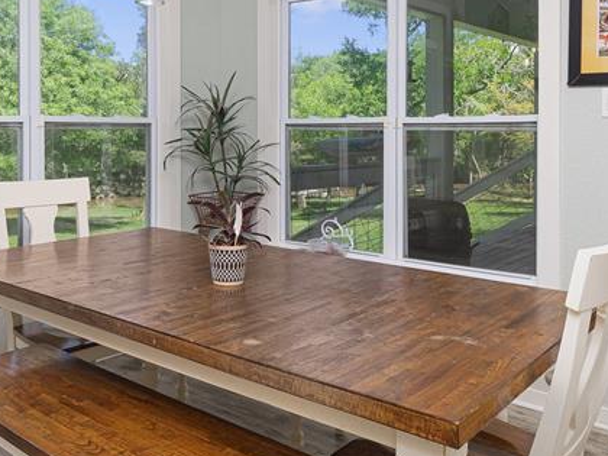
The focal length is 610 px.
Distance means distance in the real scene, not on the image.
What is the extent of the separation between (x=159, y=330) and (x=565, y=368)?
0.89 metres

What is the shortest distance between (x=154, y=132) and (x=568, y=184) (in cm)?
237

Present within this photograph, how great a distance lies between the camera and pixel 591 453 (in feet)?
8.71

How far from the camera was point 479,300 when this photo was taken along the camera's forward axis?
5.86 ft

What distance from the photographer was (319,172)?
12.9ft

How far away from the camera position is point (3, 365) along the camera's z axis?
2.09 m

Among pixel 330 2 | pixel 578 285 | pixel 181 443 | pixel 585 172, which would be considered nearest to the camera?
pixel 578 285

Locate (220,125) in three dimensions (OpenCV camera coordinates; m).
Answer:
(-0.55, -0.68, 3.91)

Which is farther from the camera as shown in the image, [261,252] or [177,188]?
[177,188]

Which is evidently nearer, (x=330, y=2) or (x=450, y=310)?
(x=450, y=310)

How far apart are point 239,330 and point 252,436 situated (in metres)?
0.31

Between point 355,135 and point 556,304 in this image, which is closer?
point 556,304

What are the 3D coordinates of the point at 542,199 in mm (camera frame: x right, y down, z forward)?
(1127, -156, 2969)

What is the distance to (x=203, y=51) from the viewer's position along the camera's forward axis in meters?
3.97

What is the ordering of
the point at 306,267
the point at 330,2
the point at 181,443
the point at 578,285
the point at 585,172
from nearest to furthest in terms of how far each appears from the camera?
the point at 578,285, the point at 181,443, the point at 306,267, the point at 585,172, the point at 330,2

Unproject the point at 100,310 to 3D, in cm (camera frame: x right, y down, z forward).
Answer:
(-54, 21, 164)

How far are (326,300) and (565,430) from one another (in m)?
0.70

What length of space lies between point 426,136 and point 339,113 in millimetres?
600

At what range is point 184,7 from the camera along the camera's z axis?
12.4 ft

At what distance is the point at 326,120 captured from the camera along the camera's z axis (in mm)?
3813

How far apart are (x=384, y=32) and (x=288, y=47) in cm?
71

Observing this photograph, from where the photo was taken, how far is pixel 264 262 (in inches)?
90.7

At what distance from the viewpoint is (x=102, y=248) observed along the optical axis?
2.53 metres
